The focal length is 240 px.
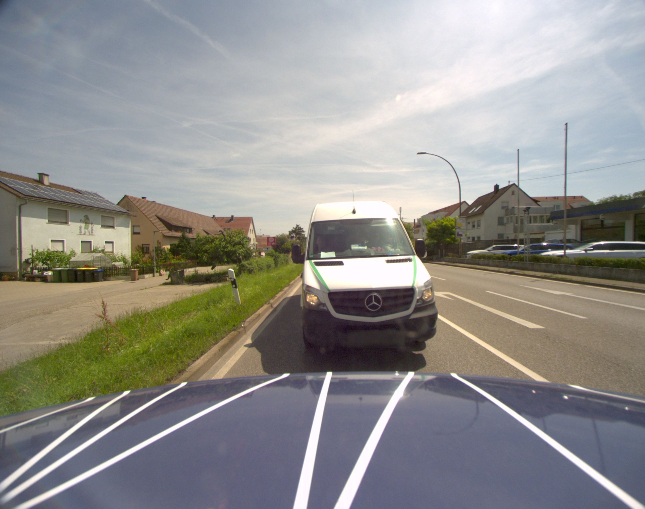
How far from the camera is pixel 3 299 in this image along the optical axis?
13.4m

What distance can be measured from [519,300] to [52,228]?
33322 mm

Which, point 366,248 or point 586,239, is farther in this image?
point 586,239

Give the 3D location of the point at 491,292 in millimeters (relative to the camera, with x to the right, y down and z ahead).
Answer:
(5991, 1334, 8342)

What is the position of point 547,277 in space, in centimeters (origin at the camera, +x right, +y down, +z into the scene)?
(1038, 105, 1081)

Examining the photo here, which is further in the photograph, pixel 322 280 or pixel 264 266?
pixel 264 266

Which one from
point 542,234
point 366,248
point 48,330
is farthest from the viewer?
point 542,234

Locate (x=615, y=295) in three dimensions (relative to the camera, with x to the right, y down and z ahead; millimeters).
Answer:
(9175, 1264, 7262)

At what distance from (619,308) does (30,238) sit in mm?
34468

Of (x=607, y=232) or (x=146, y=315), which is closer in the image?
(x=146, y=315)

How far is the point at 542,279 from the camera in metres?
10.3

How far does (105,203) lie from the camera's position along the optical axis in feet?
93.1

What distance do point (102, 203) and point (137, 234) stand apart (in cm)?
898

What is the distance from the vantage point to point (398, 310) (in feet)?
9.69

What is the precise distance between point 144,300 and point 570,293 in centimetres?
1689

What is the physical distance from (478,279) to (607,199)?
173ft

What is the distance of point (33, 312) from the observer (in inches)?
408

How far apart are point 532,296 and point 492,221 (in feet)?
129

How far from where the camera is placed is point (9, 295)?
1473 cm

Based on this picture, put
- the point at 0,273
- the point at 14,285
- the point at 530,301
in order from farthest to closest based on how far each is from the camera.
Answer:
the point at 0,273 → the point at 14,285 → the point at 530,301

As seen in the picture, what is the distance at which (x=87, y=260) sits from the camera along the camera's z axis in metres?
21.6

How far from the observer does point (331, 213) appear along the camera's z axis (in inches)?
189

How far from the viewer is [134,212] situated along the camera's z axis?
36.0 meters
